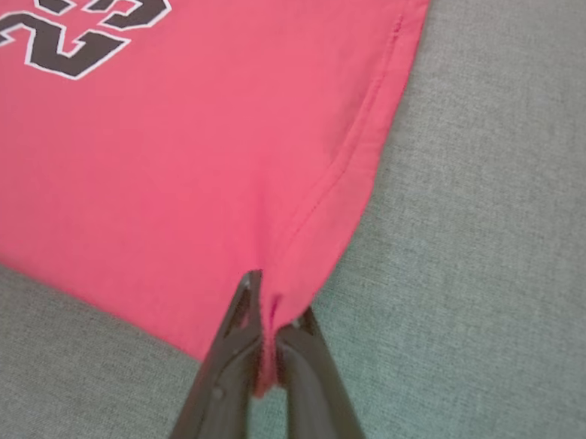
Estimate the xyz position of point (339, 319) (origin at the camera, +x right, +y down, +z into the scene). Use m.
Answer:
(0.020, 0.043, 0.157)

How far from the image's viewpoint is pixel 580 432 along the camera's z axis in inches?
5.69

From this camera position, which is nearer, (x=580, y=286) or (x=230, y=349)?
(x=230, y=349)

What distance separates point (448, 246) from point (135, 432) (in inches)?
6.18

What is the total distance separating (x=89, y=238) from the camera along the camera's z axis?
0.15 meters

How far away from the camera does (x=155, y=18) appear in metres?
0.21

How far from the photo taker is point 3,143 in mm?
169

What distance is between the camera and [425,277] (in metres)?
0.17

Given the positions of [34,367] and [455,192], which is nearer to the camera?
[34,367]

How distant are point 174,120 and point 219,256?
0.248 feet

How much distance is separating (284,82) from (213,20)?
0.06 meters

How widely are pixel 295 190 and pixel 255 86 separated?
65mm

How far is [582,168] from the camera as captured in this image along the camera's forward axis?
0.642 ft

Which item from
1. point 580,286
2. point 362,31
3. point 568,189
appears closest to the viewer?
point 580,286

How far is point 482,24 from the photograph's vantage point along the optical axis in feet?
0.78

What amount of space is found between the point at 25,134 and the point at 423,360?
0.687ft

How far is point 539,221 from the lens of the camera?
181mm

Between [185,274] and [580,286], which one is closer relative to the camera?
[185,274]

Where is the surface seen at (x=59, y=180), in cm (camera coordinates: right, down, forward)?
(-10.7, -1.8, 16.3)

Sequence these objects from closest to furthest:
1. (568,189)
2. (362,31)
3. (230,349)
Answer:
(230,349) → (568,189) → (362,31)

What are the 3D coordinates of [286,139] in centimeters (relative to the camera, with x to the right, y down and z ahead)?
(-0.3, -3.8, 18.0)

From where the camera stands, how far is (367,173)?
17.5cm

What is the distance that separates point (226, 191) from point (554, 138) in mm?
170
